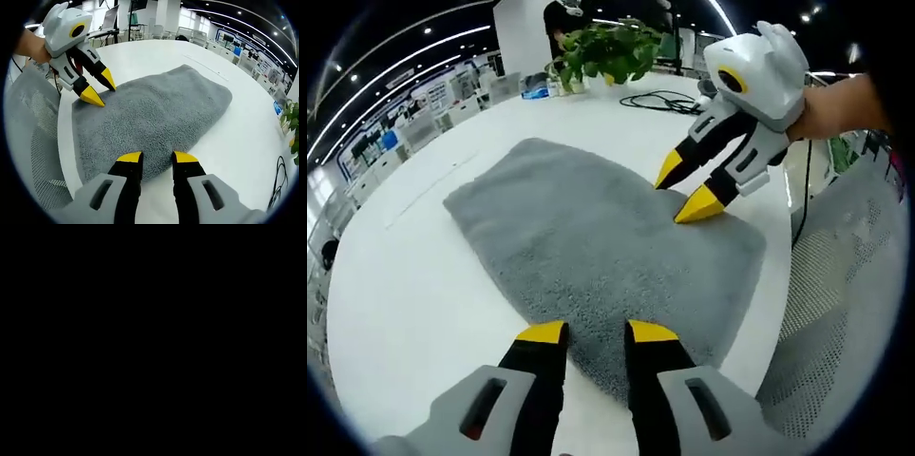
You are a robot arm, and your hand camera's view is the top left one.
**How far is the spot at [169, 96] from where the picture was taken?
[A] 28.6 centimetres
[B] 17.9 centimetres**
B

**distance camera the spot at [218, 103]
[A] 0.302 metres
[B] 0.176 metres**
B

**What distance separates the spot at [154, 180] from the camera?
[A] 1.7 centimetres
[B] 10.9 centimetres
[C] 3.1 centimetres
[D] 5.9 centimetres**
B

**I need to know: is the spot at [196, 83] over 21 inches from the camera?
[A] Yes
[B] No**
B

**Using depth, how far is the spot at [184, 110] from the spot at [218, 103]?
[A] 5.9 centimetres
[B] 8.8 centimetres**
B

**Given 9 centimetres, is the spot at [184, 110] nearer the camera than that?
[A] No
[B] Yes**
A

